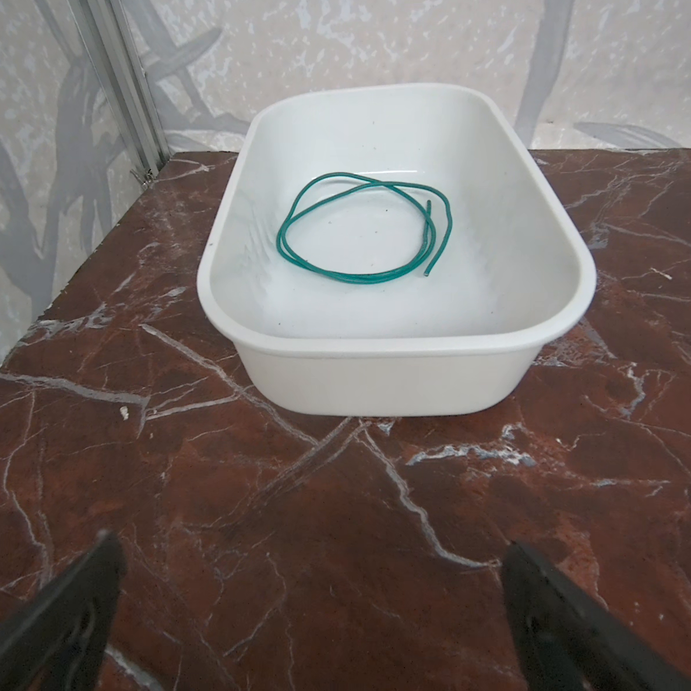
Compared to 0.1m, is the white tub wider? True or false?
true
